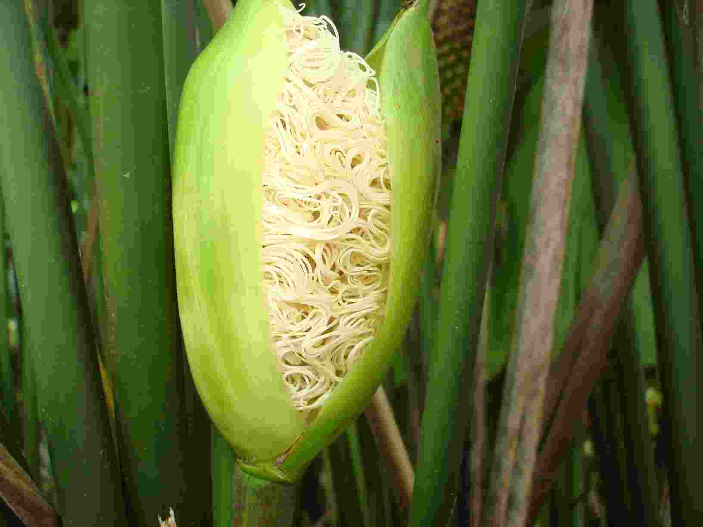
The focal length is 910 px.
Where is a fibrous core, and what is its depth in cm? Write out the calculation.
Pixel: (324, 211)
Endpoints: (318, 404), (324, 17)
Apparent size = √((324 - 318)² + (404 - 17)²) = 387 px
Physical size ≈ 10.0 cm
Depth = focal length · physical size / apparent size = 910 · 10.0 / 387 = 23.5 cm
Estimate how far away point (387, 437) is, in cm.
31.0
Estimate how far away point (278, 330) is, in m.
0.229
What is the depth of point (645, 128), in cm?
27.1
